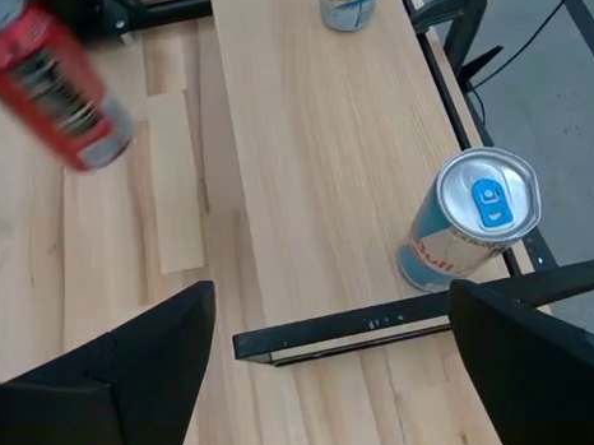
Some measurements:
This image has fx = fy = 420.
1. What's the straight-line gap from fingertip to the white printed can at pixel (344, 17)? No need to be exact.
roughly 36 cm
2. in the cam frame, jaws up or down toward the canned beverage at pixel (29, 63)
Up, in the image.
3. The gripper must shift which way to line up with the canned beverage at pixel (29, 63), left or right?
Easy: left.
